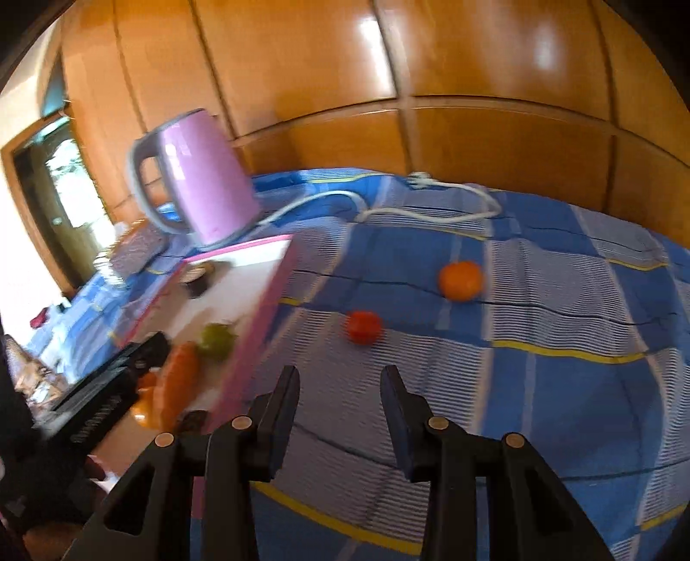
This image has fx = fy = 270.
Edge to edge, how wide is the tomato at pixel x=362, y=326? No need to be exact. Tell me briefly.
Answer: Approximately 28 mm.
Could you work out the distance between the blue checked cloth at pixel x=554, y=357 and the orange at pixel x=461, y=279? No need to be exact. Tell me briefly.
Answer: About 105 mm.
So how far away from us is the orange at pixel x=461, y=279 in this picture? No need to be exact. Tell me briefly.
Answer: Roughly 205 mm.
